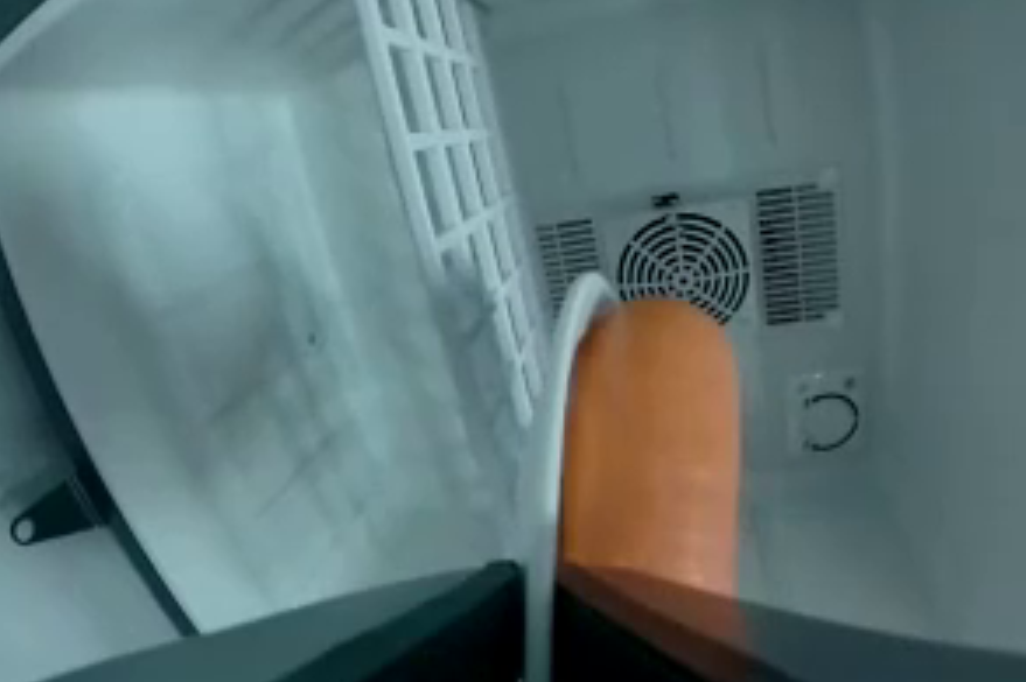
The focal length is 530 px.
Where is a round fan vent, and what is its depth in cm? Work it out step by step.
Position in the image: (681, 253)
Edges: (625, 247), (748, 275)
Span in pixels = √((748 − 625)² + (275 − 247)²) = 126 px
Actual span ≈ 8.0 cm
Distance = focal length × actual span / span in pixels = 530 × 8.0 / 126 = 33.7 cm
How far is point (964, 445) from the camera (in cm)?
22.4
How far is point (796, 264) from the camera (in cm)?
30.8
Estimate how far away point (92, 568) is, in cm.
21.7
